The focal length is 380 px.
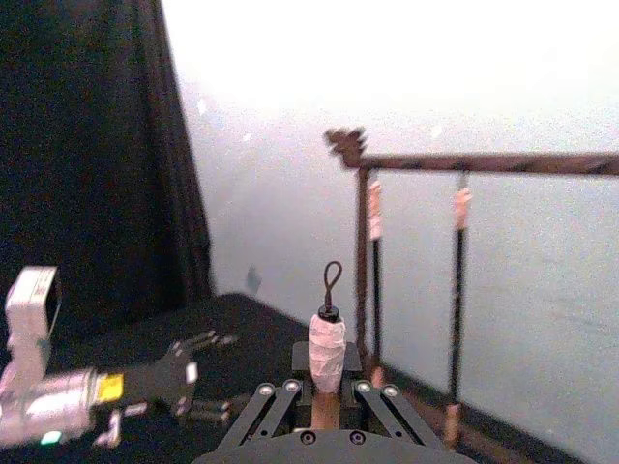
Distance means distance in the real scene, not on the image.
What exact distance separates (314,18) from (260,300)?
58.6 centimetres

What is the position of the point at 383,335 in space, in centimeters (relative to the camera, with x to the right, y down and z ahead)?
(12.2, 16.6, 60.9)

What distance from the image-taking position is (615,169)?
20.9 cm

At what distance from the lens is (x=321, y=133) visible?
2.002ft

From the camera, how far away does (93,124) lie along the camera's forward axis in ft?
2.796

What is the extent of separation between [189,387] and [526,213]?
0.396m

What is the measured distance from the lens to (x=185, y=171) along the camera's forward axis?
3.155ft

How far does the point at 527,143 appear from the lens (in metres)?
0.388

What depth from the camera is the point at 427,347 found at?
546 millimetres

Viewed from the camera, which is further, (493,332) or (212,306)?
(212,306)

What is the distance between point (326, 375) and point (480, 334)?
40.7 centimetres

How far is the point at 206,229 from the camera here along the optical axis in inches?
39.40

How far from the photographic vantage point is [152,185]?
95.2 cm

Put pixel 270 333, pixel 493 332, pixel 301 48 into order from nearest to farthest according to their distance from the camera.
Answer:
pixel 493 332 < pixel 301 48 < pixel 270 333

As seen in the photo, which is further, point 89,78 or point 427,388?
point 89,78

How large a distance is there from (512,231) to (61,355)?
801mm

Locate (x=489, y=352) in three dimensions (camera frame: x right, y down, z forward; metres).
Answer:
(0.228, 0.150, 0.473)

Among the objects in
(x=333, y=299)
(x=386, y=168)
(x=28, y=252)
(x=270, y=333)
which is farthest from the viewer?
(x=28, y=252)

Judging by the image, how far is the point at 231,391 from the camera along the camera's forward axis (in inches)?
22.62

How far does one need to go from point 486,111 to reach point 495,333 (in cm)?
26.2

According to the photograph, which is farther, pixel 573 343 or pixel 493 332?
pixel 493 332

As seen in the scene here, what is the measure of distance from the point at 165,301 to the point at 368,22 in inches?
32.33

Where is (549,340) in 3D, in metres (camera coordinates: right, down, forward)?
(0.266, 0.119, 0.415)
